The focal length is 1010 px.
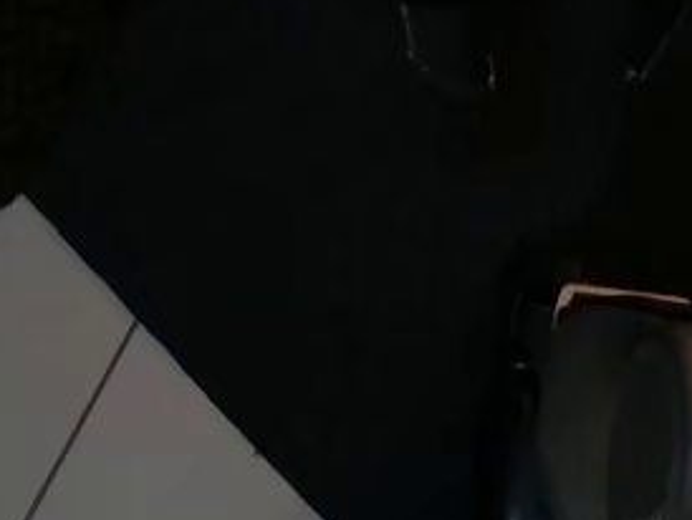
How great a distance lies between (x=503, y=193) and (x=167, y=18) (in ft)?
0.755

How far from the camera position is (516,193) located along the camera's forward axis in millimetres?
609

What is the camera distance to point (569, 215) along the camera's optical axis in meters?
0.609

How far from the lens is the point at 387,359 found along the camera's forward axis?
0.580 metres

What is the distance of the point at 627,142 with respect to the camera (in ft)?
2.041

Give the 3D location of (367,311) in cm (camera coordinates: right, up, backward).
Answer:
(1.4, -2.9, -58.5)

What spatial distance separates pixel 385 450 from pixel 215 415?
0.094m

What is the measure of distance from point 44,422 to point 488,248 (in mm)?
263

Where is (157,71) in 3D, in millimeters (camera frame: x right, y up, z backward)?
(-110, 113, -608)

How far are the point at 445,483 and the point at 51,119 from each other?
30.1 cm

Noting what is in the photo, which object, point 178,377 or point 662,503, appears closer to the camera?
point 662,503

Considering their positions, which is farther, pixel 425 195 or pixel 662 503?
pixel 425 195

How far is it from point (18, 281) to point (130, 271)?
58mm

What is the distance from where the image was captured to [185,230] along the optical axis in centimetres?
58.6

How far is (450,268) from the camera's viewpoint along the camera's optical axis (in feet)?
1.948

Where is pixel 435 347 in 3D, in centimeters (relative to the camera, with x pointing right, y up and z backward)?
(5.3, -5.0, -58.3)

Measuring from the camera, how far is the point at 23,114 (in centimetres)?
56.6

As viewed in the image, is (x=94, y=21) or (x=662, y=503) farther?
(x=94, y=21)

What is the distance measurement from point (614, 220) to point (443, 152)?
0.115 metres

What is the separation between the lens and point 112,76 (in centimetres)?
60.3

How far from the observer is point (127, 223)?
584mm
